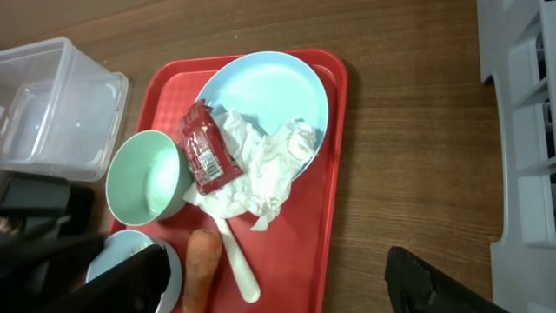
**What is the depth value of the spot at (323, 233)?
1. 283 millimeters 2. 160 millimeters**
1

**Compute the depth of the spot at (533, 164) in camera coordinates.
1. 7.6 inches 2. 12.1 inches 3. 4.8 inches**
1

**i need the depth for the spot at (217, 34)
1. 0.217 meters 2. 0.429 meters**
2

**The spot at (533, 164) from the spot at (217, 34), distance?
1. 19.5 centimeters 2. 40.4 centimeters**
2

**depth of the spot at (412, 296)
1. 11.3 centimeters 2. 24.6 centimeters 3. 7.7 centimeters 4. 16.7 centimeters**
3

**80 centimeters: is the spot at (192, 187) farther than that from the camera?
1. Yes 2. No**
2

